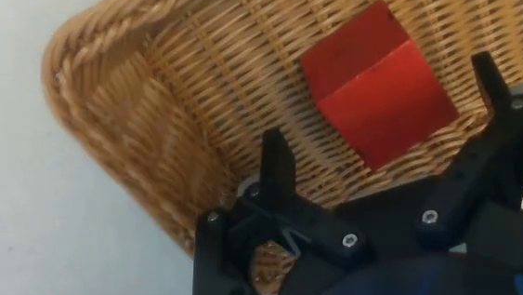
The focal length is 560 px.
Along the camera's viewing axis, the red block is twenty-five centimetres out.
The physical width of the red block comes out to five centimetres.
